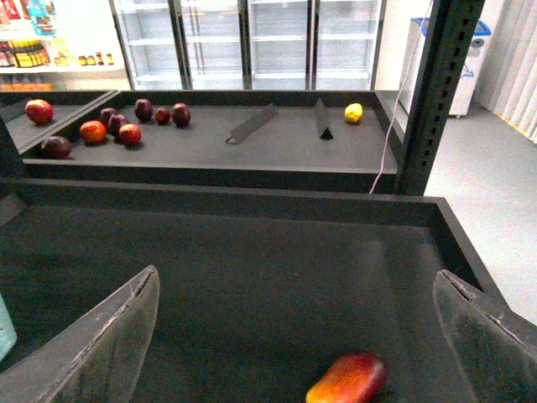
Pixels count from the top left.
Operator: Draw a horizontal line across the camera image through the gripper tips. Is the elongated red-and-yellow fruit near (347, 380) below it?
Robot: yes
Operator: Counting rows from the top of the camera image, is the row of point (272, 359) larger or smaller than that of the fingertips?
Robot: larger
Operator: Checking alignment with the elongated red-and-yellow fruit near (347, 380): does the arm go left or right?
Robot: right
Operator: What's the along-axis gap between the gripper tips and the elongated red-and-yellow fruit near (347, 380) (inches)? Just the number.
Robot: 7.3
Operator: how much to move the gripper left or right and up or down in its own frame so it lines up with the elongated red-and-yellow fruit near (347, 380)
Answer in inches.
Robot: 3.7 right / 13.6 down
